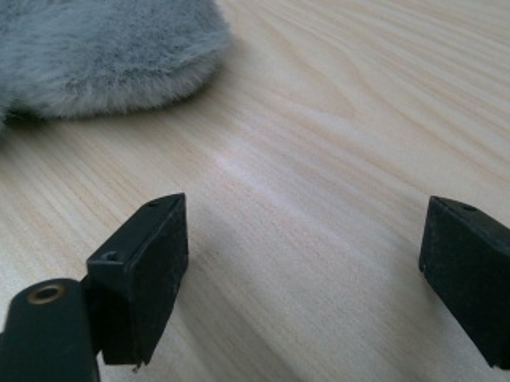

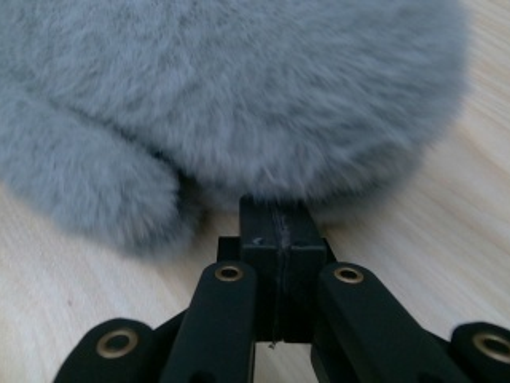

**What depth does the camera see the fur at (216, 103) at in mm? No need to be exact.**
about 80 mm

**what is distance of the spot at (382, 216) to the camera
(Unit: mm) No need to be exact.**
about 129 mm

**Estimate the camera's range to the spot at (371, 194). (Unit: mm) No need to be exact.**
about 108 mm

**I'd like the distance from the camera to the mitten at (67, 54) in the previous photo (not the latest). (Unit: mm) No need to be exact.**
about 124 mm

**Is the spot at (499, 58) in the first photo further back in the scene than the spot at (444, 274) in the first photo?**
yes

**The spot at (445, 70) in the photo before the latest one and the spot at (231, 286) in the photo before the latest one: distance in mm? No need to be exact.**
about 127 mm

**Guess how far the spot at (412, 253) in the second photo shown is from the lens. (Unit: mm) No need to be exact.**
about 122 mm

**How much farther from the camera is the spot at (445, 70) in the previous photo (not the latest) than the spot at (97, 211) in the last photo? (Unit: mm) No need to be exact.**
65 mm

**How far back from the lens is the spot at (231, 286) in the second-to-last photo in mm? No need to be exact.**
about 103 mm

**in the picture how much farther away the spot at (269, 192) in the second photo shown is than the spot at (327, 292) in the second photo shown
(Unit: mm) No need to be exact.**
about 21 mm

